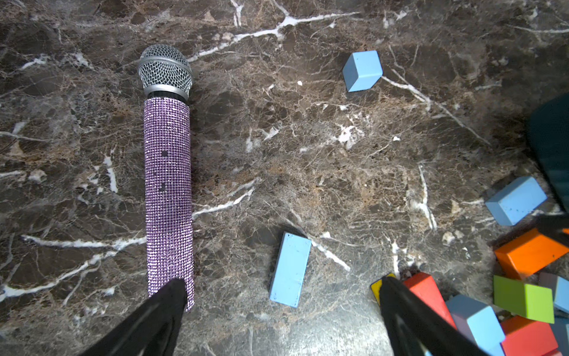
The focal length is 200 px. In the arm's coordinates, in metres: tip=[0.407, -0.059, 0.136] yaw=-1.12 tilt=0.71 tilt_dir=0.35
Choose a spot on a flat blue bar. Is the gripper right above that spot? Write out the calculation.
Flat blue bar: at (289, 269)
Going straight down, the gripper lands at: (269, 251)
Gap right in the picture ≈ 0.020 m
Gap up in the picture ≈ -0.014 m
Picture right, in the arm's axes = (cos(yaw), sin(yaw)) = (cos(-1.12), sin(-1.12)) = (0.436, -0.900)
Picture up, in the arm's axes = (-sin(yaw), cos(yaw)) = (0.900, 0.436)
Move = gap right × picture right + gap up × picture up = 0.020 × (0.436, -0.900) + (-0.014) × (0.900, 0.436) = (-0.004, -0.024) m
New position = tip + move = (0.407, -0.059) + (-0.004, -0.024) = (0.403, -0.083) m
Length of the move = √((-0.004)² + (-0.024)²) = 0.024 m
Lined up (within 0.02 m)? 0.024 ≥ 0.02, so no
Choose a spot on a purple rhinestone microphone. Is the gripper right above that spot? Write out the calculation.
Purple rhinestone microphone: at (168, 184)
Going straight down, the gripper lands at: (269, 251)
Gap right in the picture ≈ -0.091 m
Gap up in the picture ≈ 0.058 m
Picture right, in the arm's axes = (cos(yaw), sin(yaw)) = (cos(-1.12), sin(-1.12)) = (0.436, -0.900)
Picture up, in the arm's axes = (-sin(yaw), cos(yaw)) = (0.900, 0.436)
Move = gap right × picture right + gap up × picture up = -0.091 × (0.436, -0.900) + 0.058 × (0.900, 0.436) = (0.013, 0.107) m
New position = tip + move = (0.407, -0.059) + (0.013, 0.107) = (0.420, 0.048) m
Length of the move = √(0.013² + 0.107²) = 0.108 m
Lined up (within 0.02 m)? 0.108 ≥ 0.02, so no
